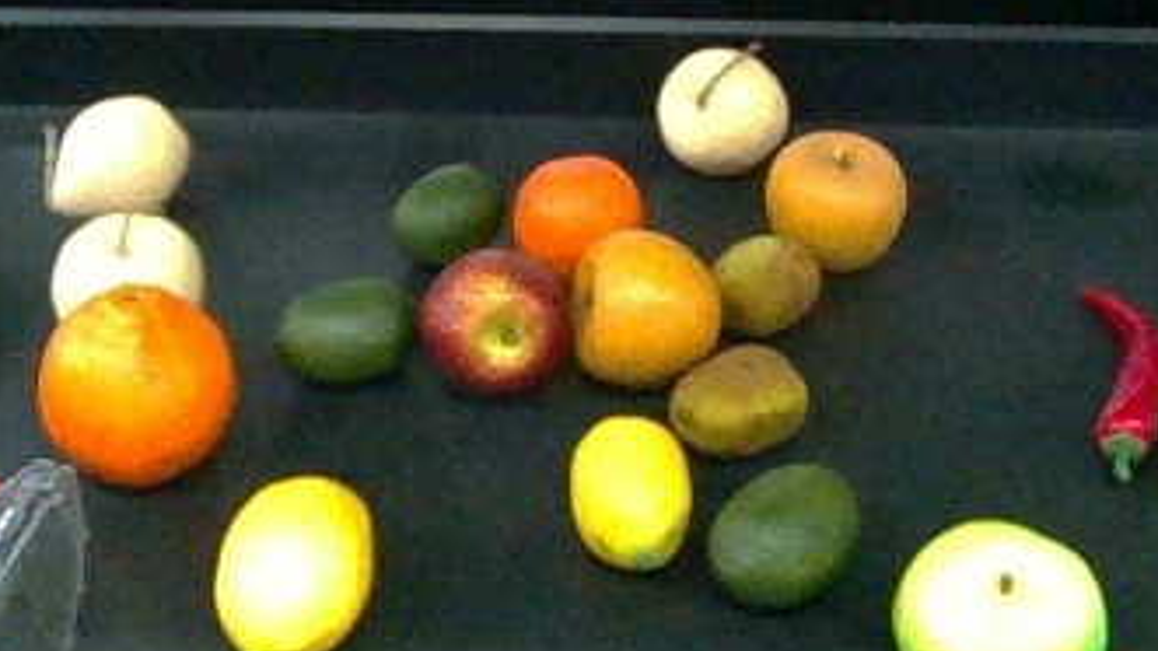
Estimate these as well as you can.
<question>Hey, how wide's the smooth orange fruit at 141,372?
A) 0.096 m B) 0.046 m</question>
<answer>A</answer>
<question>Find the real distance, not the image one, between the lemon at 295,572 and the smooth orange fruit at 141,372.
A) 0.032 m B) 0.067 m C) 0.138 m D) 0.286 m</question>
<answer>C</answer>
